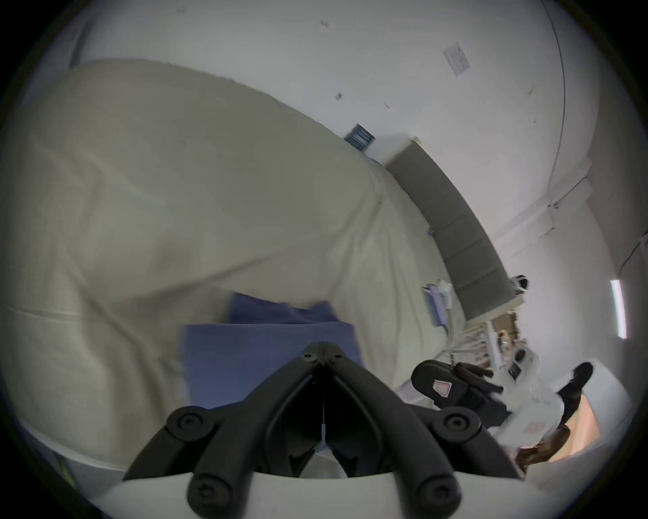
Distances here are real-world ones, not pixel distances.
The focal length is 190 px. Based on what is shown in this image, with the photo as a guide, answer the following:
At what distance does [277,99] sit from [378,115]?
60.1cm

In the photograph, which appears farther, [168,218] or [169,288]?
[168,218]

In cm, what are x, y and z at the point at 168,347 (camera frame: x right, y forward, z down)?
(-15.7, 13.9, 8.8)

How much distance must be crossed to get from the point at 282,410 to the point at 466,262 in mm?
1039

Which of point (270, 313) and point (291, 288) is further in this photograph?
point (291, 288)

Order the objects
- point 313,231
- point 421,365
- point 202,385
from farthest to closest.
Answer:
point 313,231, point 421,365, point 202,385

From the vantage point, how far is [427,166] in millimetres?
1013

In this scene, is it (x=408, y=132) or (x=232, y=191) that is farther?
(x=408, y=132)

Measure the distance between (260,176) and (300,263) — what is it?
20.6 cm

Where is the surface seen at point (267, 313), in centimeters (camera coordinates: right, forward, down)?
(-7.1, 22.8, 6.6)

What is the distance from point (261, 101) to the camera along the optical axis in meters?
0.663

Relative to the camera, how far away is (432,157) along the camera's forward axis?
128.8 cm

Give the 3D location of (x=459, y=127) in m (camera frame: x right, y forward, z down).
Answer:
(1.068, 1.024, -1.045)

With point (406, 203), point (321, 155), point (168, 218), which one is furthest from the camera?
point (406, 203)

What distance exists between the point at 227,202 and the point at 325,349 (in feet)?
0.916

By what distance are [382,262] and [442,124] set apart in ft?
4.403

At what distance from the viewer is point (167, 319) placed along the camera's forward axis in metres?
0.151

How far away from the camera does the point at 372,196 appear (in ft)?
2.281

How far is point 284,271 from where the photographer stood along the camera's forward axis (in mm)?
282

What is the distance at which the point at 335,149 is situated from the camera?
80.1 cm

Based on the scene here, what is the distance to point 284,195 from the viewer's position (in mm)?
375

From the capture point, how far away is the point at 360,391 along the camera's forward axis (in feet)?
0.199

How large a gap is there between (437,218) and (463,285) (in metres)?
0.395
